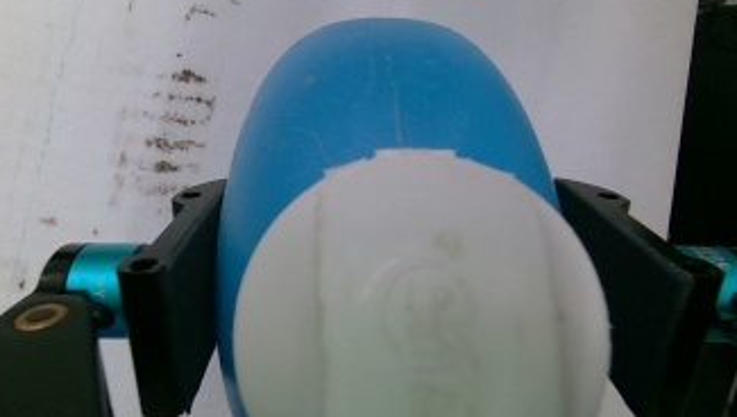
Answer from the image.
<question>Could you estimate how far point (41,137) is from the camera?
A. 465 millimetres
B. 328 millimetres
C. 163 millimetres
D. 232 millimetres</question>
<answer>D. 232 millimetres</answer>
<question>How much extra depth does point (688,105) have over point (202,100)?
A. 371 millimetres
B. 127 millimetres
C. 217 millimetres</question>
<answer>B. 127 millimetres</answer>
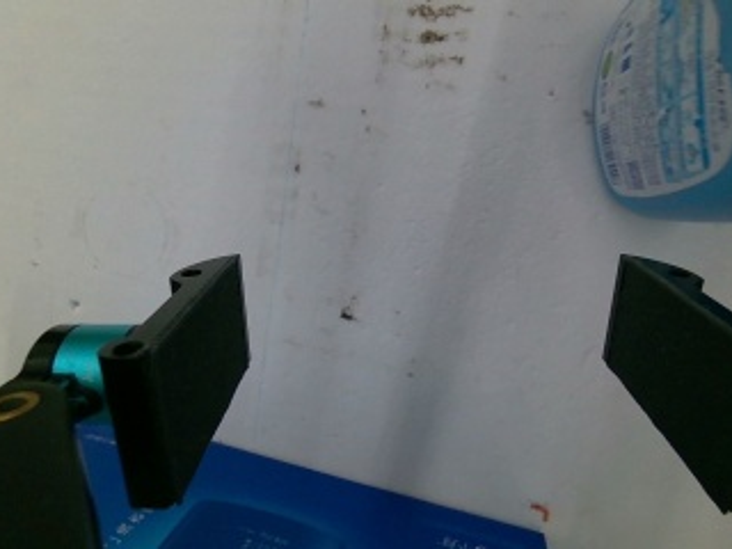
<question>Could you estimate how far point (152,396) is from the camera?
A. 47 millimetres
B. 71 millimetres
C. 105 millimetres</question>
<answer>B. 71 millimetres</answer>
